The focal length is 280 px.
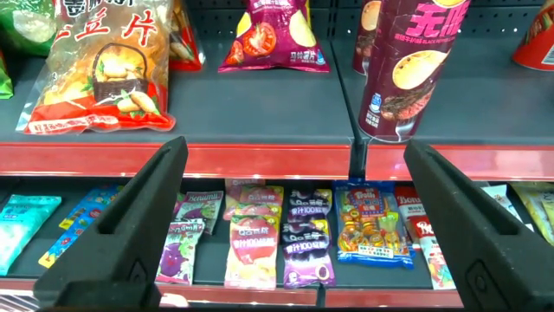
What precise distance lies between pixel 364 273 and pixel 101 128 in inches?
22.35

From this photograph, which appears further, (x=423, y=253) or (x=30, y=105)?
(x=423, y=253)

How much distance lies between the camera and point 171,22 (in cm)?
41.4

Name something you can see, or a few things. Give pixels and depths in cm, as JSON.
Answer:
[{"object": "purple can", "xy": [414, 60], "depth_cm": 24.5}]

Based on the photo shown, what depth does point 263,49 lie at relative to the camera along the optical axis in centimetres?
40.5

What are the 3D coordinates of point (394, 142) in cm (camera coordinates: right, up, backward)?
(12.7, 2.0, -29.8)

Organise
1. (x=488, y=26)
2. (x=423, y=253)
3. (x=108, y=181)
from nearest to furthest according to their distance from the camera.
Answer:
(x=488, y=26) → (x=423, y=253) → (x=108, y=181)

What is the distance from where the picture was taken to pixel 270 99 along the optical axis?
0.373 m

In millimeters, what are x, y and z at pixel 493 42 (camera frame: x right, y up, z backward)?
(381, 207, -485)

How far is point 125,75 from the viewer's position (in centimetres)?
32.0

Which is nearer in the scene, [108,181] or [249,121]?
[249,121]

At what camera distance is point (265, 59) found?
417mm

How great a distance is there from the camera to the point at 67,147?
327 mm

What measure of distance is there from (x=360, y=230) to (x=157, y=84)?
530mm

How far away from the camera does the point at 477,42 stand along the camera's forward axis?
483 millimetres

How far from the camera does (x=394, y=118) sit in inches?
11.30

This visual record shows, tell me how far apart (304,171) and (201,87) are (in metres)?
0.202

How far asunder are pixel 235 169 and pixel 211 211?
0.452 m
